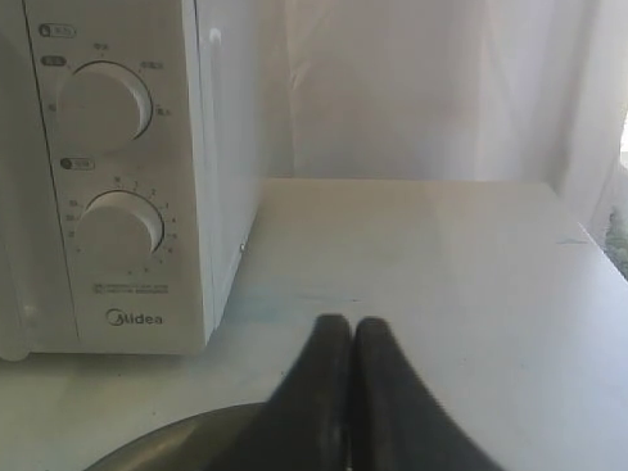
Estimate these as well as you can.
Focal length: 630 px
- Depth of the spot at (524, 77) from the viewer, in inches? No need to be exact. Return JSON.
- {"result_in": 28}
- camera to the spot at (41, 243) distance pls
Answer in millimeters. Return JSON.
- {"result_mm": 378}
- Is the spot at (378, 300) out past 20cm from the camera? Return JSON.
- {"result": true}
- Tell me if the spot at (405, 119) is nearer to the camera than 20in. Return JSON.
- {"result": false}
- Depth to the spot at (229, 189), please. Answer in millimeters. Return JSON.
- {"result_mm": 478}
